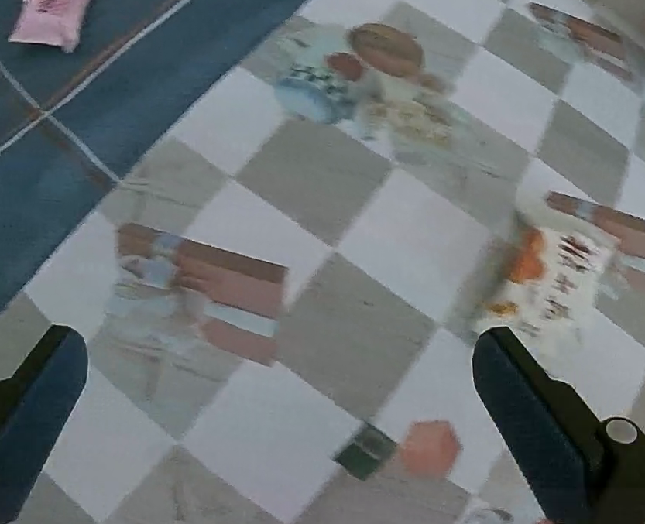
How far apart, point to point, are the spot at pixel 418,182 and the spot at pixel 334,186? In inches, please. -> 1.9 inches
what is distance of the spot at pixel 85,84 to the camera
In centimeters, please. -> 26.2 centimeters
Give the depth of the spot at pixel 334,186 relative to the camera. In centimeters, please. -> 25.4 centimeters
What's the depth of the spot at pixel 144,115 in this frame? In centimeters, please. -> 25.8 centimeters
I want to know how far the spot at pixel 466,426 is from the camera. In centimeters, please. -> 22.0 centimeters
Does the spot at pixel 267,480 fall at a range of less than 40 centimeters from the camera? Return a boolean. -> true
